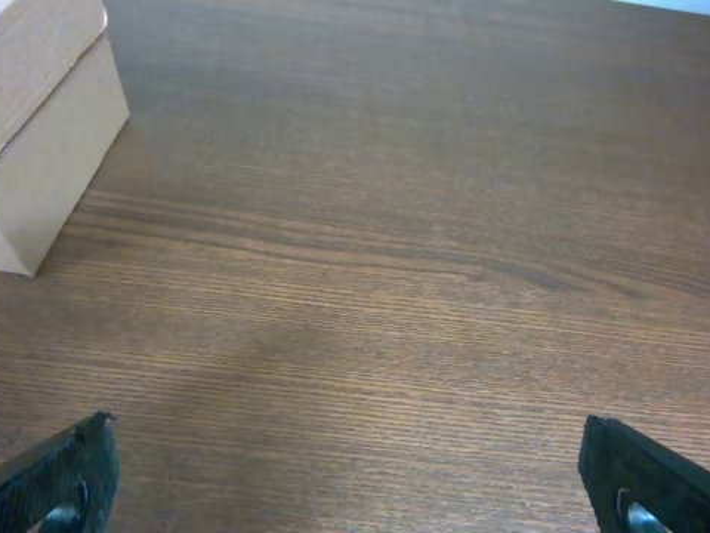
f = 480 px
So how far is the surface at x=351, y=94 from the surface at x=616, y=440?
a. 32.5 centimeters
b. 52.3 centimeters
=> a. 32.5 centimeters
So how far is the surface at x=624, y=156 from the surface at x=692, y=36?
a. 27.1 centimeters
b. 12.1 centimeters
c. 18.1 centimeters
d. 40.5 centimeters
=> a. 27.1 centimeters
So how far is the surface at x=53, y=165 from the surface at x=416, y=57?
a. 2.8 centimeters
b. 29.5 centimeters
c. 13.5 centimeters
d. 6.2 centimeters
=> b. 29.5 centimeters
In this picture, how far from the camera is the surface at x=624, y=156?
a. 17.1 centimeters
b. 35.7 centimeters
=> b. 35.7 centimeters
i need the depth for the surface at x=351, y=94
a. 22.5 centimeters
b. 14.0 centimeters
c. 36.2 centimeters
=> c. 36.2 centimeters
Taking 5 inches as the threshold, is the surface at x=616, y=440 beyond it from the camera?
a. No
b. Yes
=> a. No
